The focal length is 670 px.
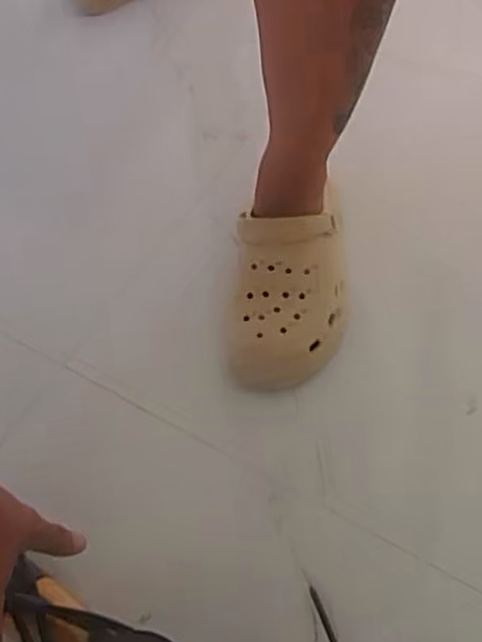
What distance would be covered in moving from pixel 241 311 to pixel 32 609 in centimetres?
32.2

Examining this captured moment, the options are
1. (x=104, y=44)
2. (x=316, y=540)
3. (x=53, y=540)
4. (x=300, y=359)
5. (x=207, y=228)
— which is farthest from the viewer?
(x=104, y=44)

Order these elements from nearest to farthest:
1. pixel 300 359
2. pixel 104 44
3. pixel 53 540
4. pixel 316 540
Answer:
pixel 53 540 → pixel 316 540 → pixel 300 359 → pixel 104 44

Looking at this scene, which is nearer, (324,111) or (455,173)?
(324,111)

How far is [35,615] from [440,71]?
0.851 meters

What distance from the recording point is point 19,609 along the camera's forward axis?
1.724 ft

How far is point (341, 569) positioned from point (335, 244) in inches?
13.23

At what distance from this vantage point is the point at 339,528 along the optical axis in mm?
607

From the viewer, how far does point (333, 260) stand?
72.1 centimetres

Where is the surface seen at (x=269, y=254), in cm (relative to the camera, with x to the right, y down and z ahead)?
(3.0, -6.9, 69.6)

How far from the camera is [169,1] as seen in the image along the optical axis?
3.287 ft

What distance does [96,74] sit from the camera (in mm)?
1427

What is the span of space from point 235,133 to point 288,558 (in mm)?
551

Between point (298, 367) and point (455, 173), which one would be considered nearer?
point (298, 367)

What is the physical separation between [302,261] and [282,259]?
21 mm

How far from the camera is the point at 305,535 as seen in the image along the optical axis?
604 millimetres

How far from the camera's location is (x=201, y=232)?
34.32 inches

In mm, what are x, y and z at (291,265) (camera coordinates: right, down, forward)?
(53, -58, 696)

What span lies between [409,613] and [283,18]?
1.653 feet

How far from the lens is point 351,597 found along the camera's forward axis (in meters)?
0.578

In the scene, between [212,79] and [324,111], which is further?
[212,79]

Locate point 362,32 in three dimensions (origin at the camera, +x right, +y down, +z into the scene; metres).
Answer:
(0.090, -0.213, 0.499)

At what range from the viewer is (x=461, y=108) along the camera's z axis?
932 mm
